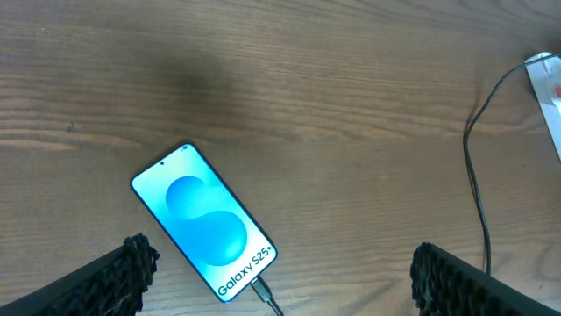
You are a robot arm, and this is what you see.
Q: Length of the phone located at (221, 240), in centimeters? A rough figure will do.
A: roughly 16 cm
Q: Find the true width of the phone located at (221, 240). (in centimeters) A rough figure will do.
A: roughly 7 cm
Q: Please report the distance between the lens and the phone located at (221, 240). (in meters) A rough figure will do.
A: roughly 0.29 m
